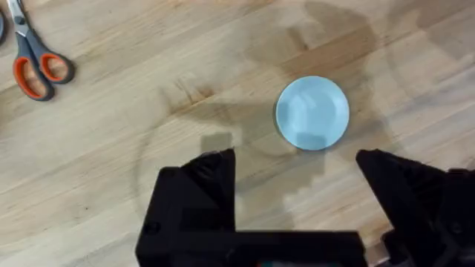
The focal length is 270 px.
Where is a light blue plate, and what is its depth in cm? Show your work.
Position in the image: (312, 107)
Edges: (275, 113), (349, 113)
Apparent size = 349 − 275 = 74 px
Actual size ≈ 11.5 cm
Depth = focal length × actual size / apparent size = 270 × 11.5 / 74 = 42.0 cm
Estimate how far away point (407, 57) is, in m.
0.434
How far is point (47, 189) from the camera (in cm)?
40.9
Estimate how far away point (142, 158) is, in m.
0.415
